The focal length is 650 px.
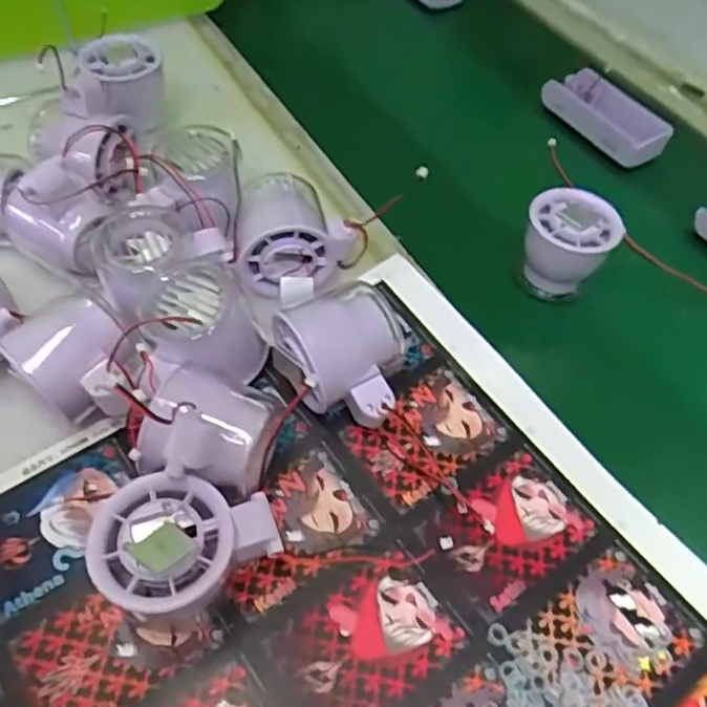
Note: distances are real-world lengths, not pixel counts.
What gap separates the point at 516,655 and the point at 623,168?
1.370 ft

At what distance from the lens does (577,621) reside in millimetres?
315

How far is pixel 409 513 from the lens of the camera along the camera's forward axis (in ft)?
1.131

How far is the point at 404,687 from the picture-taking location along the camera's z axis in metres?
0.295

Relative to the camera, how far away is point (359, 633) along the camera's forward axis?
0.308 meters

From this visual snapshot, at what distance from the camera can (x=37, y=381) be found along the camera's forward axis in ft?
1.068

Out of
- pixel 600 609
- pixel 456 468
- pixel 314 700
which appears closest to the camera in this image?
pixel 314 700

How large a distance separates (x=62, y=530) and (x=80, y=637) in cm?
5.4

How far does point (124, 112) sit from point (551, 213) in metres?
0.299

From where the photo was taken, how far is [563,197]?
0.437 m

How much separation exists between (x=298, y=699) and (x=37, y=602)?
13.2cm

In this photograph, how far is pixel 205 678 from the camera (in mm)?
292

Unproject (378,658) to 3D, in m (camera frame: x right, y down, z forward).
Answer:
(0.011, 0.141, 0.302)

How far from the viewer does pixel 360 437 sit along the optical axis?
0.366 meters

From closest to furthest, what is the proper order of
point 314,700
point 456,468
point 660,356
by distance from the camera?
point 314,700
point 456,468
point 660,356

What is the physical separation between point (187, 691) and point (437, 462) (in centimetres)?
16.6

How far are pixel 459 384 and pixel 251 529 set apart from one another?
156 mm

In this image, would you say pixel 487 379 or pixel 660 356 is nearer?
pixel 487 379

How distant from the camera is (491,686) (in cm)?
29.7

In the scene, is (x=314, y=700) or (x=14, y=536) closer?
(x=314, y=700)

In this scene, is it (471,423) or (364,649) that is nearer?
(364,649)

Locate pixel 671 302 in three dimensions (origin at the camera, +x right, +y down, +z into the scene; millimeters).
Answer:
(250, -40, 512)

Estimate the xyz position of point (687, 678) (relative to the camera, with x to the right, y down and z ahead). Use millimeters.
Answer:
(155, 150, 302)
